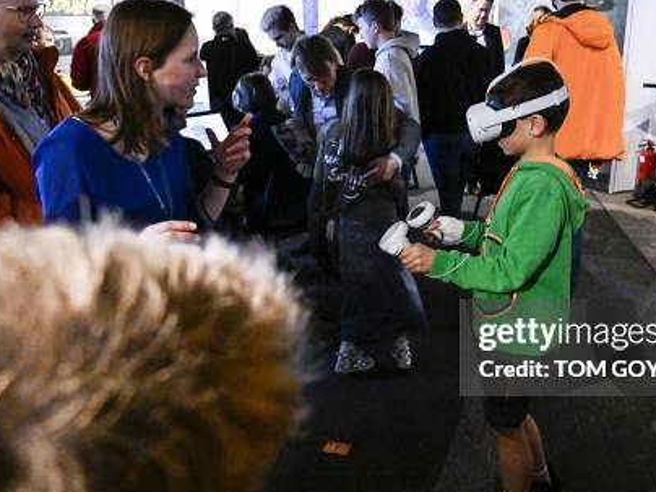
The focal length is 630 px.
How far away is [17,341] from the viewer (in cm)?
40

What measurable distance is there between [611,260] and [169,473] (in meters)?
4.31

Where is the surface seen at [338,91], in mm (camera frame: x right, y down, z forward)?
(55, -775, 3159)

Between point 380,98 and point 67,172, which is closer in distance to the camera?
point 67,172

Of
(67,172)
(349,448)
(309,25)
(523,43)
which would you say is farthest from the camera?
(309,25)

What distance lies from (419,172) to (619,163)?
193 cm

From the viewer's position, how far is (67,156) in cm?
139

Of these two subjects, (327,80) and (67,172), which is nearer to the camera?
(67,172)

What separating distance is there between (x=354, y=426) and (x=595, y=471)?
0.92m

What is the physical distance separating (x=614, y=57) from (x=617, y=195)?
2.63 m

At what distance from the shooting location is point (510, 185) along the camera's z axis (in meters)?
1.59

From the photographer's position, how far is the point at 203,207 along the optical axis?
1.80 m

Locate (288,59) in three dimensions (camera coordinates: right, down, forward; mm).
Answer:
(-281, -1341, 4538)

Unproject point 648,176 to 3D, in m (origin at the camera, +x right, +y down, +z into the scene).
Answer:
(2.85, -0.62, 5.42)

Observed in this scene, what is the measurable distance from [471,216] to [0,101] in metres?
4.06

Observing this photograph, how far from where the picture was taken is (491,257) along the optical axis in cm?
158

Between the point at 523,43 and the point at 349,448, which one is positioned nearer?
the point at 349,448

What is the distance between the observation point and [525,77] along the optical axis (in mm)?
1665

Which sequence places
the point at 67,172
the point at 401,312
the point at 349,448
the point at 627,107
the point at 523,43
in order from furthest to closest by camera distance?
the point at 627,107 > the point at 523,43 > the point at 401,312 > the point at 349,448 > the point at 67,172

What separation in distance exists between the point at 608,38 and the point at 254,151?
6.75ft

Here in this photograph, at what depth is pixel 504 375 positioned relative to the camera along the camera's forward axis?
170 centimetres

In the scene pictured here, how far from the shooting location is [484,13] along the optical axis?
4.96 metres

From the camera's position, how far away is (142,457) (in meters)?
0.41
